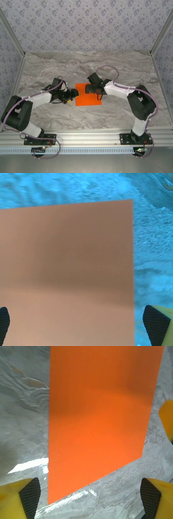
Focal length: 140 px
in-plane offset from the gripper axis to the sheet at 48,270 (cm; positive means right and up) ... -2.6, 0.4
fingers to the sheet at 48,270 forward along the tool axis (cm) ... 5.0
